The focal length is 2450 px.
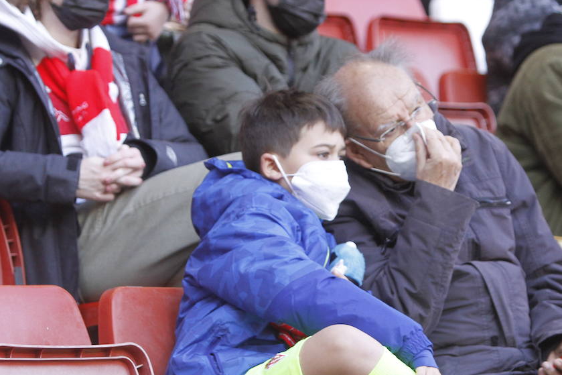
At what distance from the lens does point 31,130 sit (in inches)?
245

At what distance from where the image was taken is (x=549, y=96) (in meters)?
7.55

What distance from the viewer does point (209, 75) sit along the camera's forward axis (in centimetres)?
694

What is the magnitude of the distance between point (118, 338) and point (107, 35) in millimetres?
2140

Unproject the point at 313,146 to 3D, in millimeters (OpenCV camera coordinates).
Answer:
(71, -90, 5407)

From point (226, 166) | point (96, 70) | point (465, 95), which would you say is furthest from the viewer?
point (465, 95)

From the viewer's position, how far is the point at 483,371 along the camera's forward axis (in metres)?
5.38

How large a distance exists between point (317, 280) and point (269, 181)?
746 mm

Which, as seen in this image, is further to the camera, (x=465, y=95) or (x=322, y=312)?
(x=465, y=95)

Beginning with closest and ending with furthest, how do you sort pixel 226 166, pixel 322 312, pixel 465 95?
pixel 322 312
pixel 226 166
pixel 465 95

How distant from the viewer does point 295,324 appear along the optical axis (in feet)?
15.3

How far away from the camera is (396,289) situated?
5198 millimetres

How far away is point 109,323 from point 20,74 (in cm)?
135

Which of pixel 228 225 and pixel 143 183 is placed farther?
pixel 143 183

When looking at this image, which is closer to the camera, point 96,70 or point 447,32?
point 96,70

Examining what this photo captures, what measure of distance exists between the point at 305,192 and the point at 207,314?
53 cm

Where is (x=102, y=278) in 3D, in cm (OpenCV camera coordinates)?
(-44, 22, 598)

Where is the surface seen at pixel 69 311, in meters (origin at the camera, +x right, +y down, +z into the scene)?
(-0.44, 0.26, 5.13)

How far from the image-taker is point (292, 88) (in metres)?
5.77

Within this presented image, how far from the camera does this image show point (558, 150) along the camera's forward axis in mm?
7423

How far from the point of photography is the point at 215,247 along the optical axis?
4.97 metres

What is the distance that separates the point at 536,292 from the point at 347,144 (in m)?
0.59

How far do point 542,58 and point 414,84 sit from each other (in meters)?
1.83
